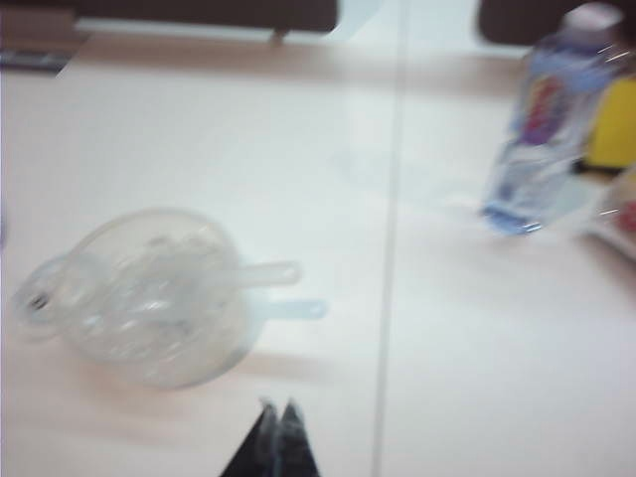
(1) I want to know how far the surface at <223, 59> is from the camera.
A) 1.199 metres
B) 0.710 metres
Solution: B) 0.710 metres
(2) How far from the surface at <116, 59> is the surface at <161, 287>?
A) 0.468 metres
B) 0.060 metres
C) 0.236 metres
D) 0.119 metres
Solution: A) 0.468 metres
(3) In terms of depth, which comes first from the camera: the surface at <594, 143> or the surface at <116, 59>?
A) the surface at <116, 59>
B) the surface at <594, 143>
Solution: B) the surface at <594, 143>
